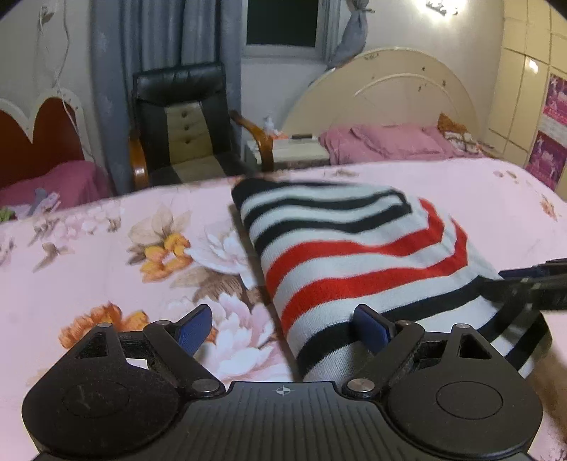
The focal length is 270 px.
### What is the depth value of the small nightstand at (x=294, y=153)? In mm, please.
1355

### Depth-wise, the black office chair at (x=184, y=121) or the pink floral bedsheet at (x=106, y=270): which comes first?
pink floral bedsheet

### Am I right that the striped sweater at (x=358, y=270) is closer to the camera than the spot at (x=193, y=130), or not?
Yep

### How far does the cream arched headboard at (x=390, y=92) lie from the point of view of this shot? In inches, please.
57.1

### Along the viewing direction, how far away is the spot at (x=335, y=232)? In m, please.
0.225

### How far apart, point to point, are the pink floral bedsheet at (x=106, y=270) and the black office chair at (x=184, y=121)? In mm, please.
1033

